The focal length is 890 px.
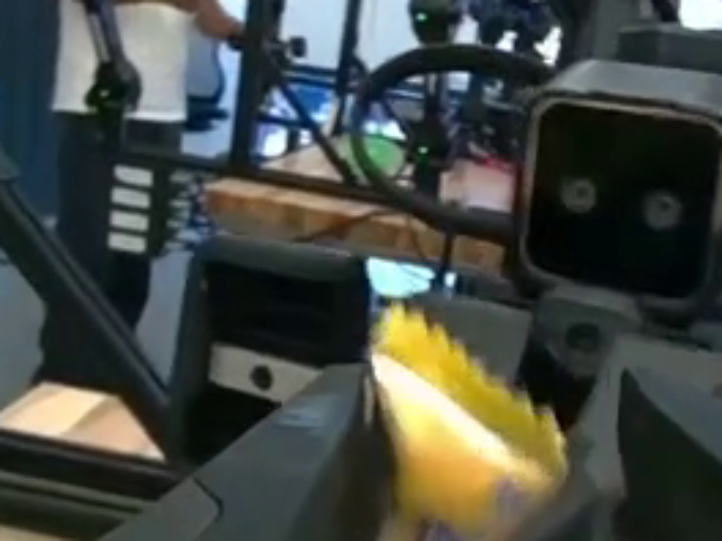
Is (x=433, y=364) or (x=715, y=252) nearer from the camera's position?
(x=433, y=364)

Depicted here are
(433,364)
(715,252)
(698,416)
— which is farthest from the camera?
(715,252)

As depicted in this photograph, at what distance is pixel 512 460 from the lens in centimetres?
9.9

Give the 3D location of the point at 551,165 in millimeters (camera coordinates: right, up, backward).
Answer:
(42, 23, -191)

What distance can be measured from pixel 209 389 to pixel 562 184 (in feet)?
0.307

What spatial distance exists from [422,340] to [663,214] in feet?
0.300

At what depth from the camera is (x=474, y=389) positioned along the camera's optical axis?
0.349ft

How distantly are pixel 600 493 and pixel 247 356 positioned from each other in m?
0.101

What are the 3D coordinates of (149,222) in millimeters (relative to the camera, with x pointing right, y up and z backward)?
(-489, 112, -2122)

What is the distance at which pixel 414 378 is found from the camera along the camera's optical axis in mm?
107

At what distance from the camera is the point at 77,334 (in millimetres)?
502

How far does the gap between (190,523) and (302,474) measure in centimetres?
1.1

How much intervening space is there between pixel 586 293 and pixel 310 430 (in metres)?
0.119

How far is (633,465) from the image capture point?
0.100 meters

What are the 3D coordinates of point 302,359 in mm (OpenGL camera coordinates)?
(-13, -21, -209)

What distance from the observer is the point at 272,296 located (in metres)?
0.207

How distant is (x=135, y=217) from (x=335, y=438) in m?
2.112

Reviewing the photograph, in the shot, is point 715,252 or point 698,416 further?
point 715,252

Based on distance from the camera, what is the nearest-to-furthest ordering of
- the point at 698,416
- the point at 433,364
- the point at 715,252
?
the point at 698,416 < the point at 433,364 < the point at 715,252

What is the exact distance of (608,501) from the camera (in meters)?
0.129

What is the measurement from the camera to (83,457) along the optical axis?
58.3 cm

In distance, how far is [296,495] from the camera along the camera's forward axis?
2.82 inches
